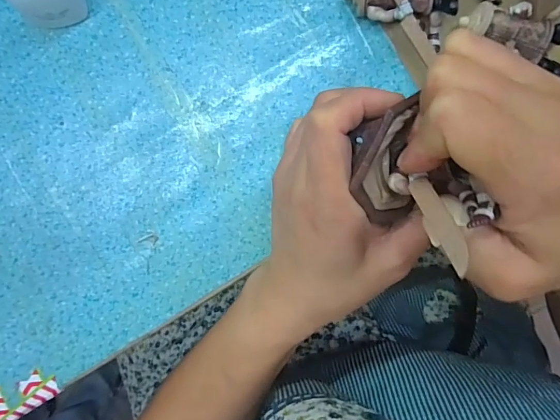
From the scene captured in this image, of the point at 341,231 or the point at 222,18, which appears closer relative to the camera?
the point at 341,231

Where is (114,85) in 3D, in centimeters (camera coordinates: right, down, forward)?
(-10.6, -8.0, 24.5)

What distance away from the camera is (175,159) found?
25.3 centimetres

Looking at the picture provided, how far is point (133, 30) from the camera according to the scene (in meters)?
0.241

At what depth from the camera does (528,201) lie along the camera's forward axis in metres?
0.144

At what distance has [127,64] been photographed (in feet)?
0.798

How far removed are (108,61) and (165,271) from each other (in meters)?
0.139

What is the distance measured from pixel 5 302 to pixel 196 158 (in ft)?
0.518

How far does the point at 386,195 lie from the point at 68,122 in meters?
0.199

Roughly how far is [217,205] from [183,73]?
0.088 metres

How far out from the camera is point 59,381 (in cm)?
27.1

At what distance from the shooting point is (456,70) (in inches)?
5.70

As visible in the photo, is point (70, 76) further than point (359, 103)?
Yes

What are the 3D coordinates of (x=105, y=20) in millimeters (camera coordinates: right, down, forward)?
(-110, -120, 239)

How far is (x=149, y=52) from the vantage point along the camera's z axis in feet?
0.799

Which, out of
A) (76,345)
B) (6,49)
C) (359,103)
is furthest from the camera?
(76,345)

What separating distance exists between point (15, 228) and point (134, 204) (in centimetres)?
7.9

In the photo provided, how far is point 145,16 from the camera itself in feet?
0.788

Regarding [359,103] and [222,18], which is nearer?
[359,103]

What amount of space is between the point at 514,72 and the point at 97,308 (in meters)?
0.263

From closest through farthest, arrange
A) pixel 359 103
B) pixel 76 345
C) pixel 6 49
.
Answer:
pixel 359 103, pixel 6 49, pixel 76 345

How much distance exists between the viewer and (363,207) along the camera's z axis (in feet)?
0.622

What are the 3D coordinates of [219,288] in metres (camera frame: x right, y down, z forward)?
(-0.041, 0.051, 0.269)
